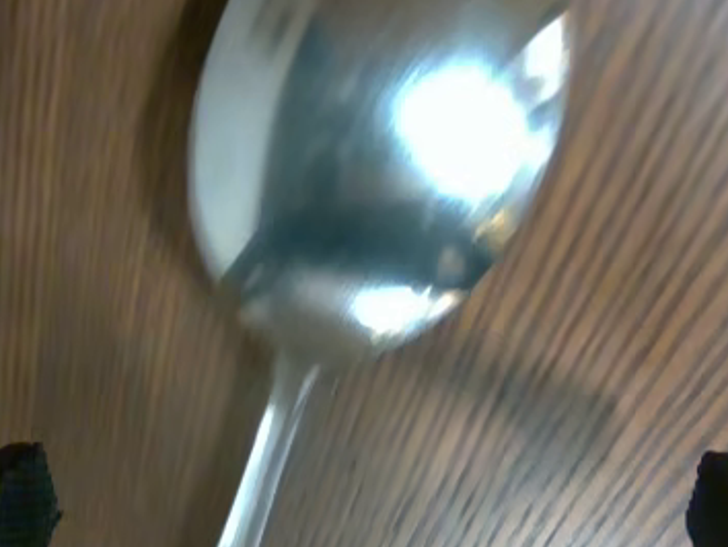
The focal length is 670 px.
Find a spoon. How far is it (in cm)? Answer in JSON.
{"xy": [379, 107], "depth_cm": 8.5}
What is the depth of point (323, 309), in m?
0.095
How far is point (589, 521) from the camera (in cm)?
11.6
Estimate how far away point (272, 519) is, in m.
0.119
